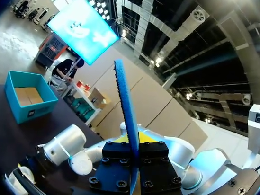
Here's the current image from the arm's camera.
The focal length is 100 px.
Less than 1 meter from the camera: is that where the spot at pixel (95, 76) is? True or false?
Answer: false
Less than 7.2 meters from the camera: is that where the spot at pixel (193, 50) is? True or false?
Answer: true
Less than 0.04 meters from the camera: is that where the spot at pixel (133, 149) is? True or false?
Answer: false
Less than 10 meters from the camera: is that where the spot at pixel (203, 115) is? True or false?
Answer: true
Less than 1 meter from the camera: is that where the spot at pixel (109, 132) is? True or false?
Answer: false
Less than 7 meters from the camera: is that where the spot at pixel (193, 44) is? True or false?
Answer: true
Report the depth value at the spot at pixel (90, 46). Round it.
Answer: 1.3 meters
